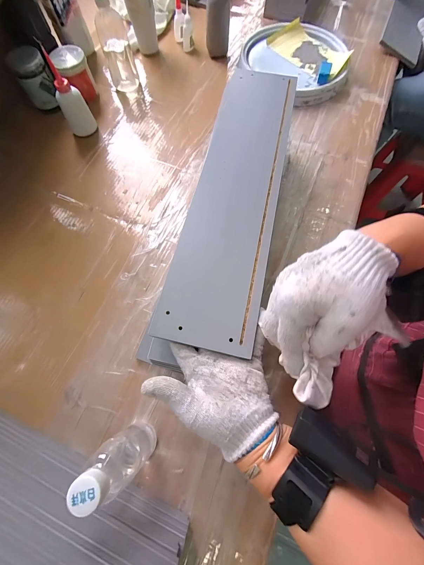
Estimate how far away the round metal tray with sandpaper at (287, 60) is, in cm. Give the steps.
Edges: (257, 30), (342, 88)
Actual span ≈ 28.9 cm
Apparent span = √((342 − 257)² + (88 − 30)²) = 103 px
Focal length ≈ 250 px
Depth = focal length × actual span ÷ apparent span = 250 × 28.9 ÷ 103 = 70.1 cm
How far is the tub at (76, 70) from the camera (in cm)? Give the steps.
Edges: (59, 46), (95, 99)
Actual span ≈ 16.6 cm
Apparent span = √((95 − 59)² + (99 − 46)²) = 64 px
Depth = focal length × actual span ÷ apparent span = 250 × 16.6 ÷ 64 = 64.8 cm
